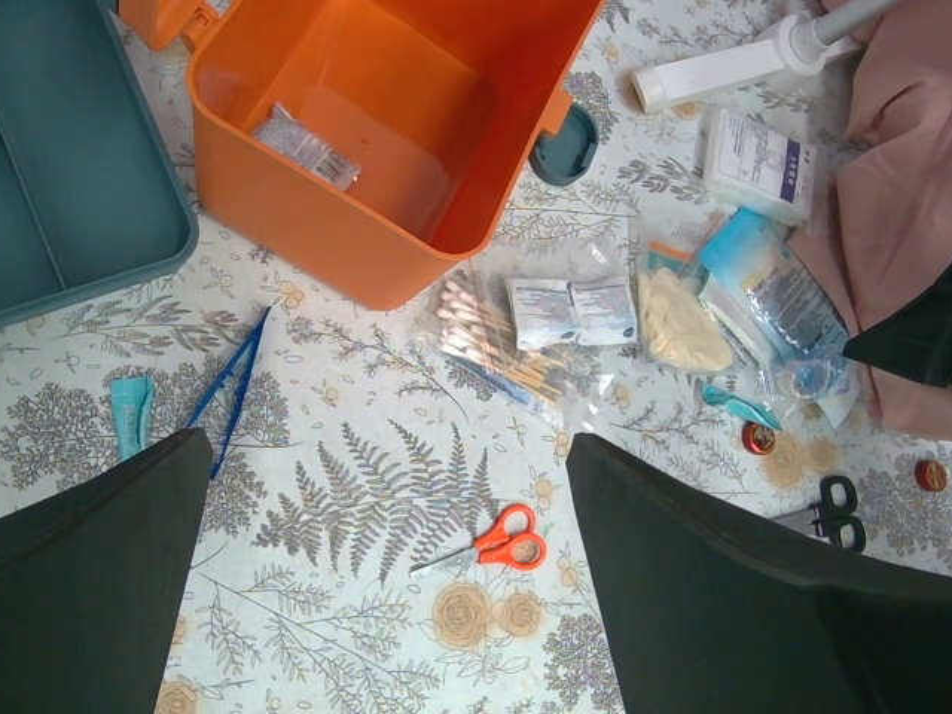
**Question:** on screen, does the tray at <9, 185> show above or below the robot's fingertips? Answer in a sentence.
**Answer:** The tray at <9, 185> appears above the robot's fingertips in the camera image.

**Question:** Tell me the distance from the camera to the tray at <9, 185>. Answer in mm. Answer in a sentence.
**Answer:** The tray at <9, 185> sits 360 mm from the camera.

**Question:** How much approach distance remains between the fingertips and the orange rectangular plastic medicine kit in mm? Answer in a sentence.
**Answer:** Only counting the approach direction, the orange rectangular plastic medicine kit is forward of the fingertip plane by 365 mm.

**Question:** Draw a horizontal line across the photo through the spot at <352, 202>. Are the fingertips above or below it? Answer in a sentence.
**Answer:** The fingertips appear below the spot at <352, 202> in the photo.

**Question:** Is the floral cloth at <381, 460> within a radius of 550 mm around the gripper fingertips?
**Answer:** Yep.

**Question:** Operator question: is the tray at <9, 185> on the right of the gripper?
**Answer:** Nope.

